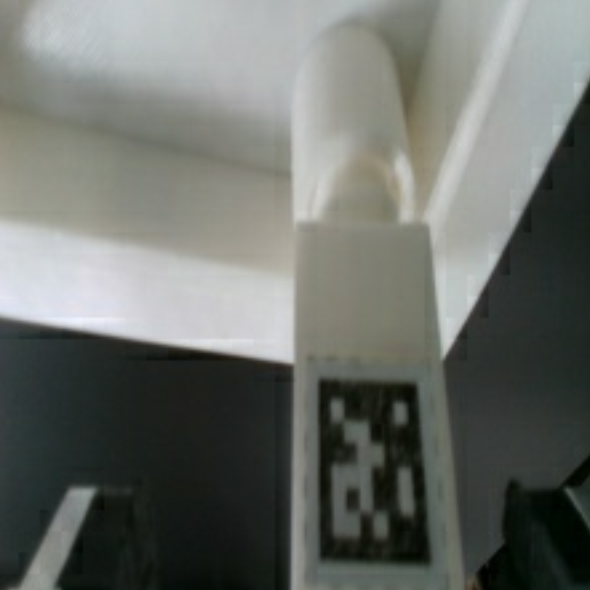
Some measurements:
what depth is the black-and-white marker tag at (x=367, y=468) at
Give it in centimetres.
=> 8.1 cm.
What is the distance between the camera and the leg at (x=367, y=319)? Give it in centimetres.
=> 8.9 cm.
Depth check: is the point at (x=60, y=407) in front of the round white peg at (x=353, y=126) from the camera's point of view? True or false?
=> False.
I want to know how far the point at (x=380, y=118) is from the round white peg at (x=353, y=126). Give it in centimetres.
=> 0.8 cm.
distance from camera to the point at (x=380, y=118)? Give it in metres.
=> 0.105 m.
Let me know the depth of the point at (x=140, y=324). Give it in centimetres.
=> 13.5 cm.
